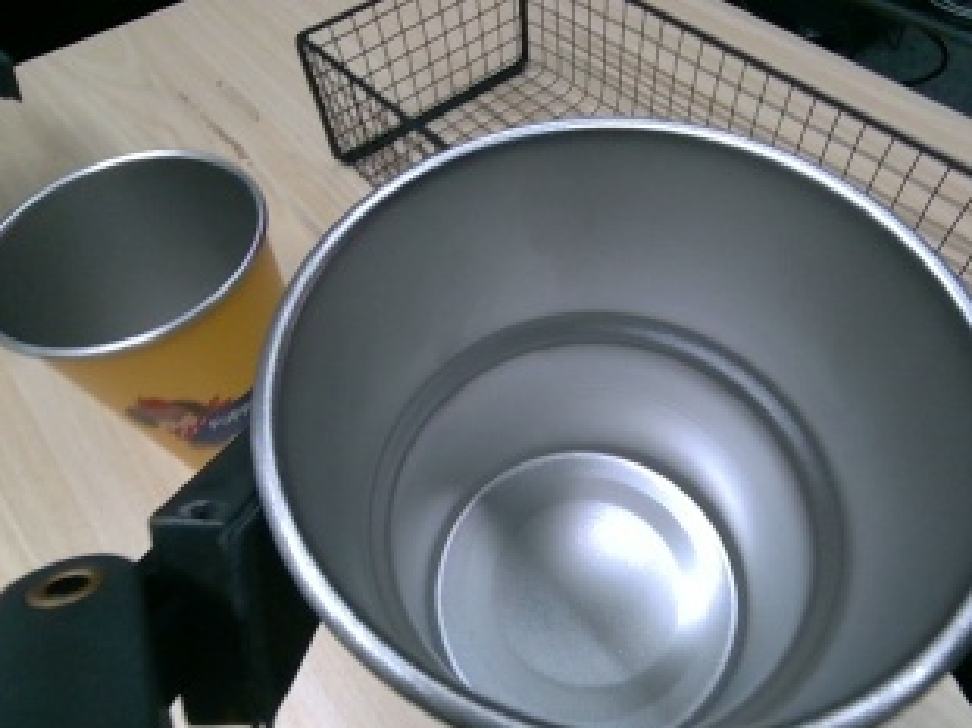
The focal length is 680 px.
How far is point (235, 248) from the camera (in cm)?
24.8
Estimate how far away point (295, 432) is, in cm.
7.4
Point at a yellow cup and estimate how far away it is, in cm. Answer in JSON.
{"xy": [126, 273], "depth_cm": 24.7}
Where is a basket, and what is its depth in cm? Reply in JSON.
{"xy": [432, 70], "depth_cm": 44.5}
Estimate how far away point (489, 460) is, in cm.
12.5
